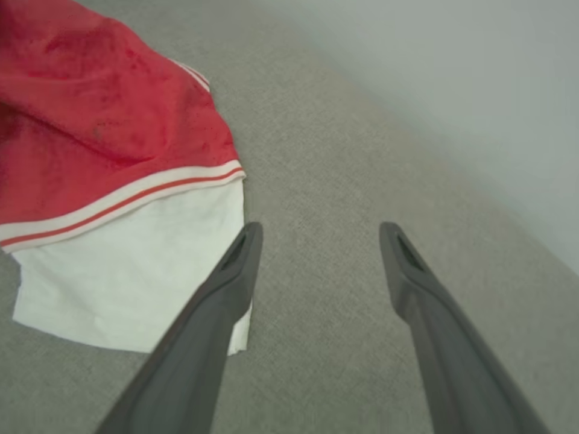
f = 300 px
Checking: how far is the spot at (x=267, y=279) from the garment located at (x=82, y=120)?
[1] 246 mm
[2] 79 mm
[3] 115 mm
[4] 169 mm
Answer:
[4]
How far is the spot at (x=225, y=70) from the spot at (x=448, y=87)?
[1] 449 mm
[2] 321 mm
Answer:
[2]
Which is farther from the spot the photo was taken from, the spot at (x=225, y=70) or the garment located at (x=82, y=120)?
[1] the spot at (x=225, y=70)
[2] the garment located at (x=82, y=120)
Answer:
[1]
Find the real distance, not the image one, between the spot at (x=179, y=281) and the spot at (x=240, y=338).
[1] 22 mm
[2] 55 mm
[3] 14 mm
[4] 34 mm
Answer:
[2]
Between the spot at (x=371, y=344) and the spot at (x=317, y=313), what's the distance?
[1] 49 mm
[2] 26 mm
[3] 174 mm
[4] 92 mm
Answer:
[1]
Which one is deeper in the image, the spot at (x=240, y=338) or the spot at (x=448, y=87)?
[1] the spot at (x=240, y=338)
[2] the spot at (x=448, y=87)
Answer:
[2]
